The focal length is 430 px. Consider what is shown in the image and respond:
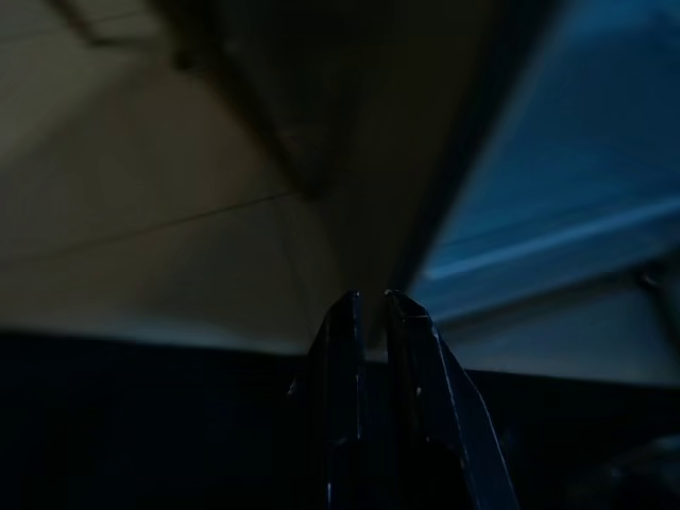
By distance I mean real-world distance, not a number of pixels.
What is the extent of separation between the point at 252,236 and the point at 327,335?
0.741m

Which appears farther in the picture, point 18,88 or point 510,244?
point 18,88

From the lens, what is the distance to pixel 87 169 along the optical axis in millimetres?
844

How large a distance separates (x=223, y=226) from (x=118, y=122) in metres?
0.330

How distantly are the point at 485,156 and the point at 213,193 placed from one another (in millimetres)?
688

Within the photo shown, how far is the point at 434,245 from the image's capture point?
0.332m

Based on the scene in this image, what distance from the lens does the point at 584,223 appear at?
0.477m

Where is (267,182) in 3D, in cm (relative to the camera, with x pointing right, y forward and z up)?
(-14.7, 84.2, 14.6)

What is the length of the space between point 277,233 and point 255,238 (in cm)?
4.3

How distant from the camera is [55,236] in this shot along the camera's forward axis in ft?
2.663

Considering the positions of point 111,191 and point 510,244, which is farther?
point 111,191

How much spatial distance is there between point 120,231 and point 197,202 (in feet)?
0.501

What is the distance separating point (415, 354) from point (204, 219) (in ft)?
2.598

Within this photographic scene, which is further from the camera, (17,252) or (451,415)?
(17,252)

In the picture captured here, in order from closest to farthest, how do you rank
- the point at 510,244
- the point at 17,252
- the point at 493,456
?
the point at 493,456 < the point at 510,244 < the point at 17,252

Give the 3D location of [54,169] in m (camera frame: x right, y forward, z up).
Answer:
(-0.570, 0.842, 0.173)

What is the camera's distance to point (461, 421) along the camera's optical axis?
6.7cm

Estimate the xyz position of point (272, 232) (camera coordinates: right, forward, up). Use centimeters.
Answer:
(-13.1, 81.0, 4.6)

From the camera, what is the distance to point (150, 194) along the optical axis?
0.831 m

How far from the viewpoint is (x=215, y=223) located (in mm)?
812

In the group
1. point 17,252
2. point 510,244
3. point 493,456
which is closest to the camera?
point 493,456

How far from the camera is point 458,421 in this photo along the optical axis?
6.7 centimetres

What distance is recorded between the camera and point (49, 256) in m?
0.801
